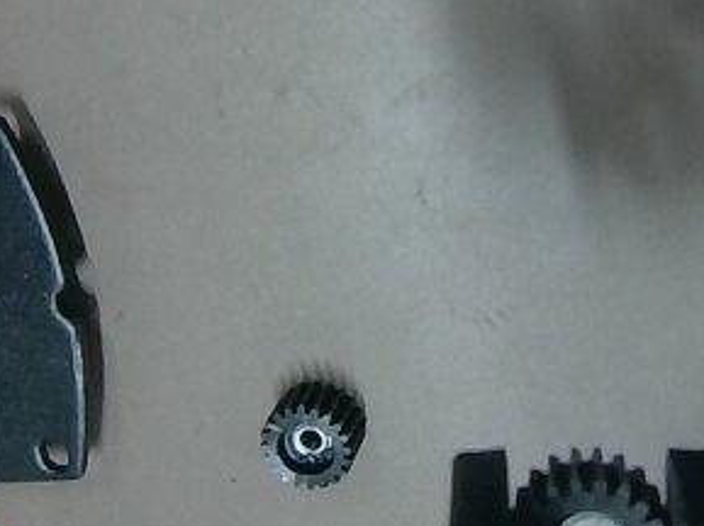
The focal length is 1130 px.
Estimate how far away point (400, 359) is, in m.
0.255
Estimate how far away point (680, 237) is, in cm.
23.8
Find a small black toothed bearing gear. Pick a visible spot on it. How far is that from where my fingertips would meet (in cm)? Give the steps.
Where the fingertips would meet: pixel (586, 521), depth ≈ 16.0 cm
Small black toothed bearing gear: pixel (315, 427), depth ≈ 25.2 cm
Forward = object depth - fingertip depth = 25.2 - 16.0 = 9.2 cm
Right of the fingertips ≈ -5.3 cm
Down from the fingertips ≈ 1.2 cm
Total distance = √(forward² + right² + down²) = √(9.2² + (-5.3)² + 1.2²) = 10.7 cm
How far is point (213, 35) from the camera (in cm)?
24.1
